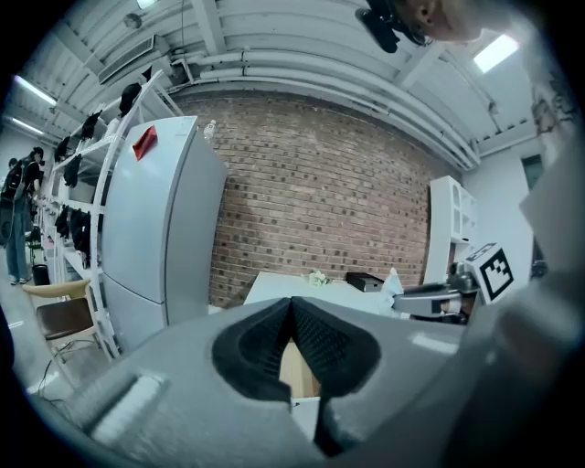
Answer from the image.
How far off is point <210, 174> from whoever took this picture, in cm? 74 centimeters
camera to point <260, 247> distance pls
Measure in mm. 1059 millimeters
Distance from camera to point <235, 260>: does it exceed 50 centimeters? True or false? True
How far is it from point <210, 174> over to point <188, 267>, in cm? 57 centimeters
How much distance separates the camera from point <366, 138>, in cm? 117 centimeters
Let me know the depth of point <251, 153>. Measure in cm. 105 centimeters
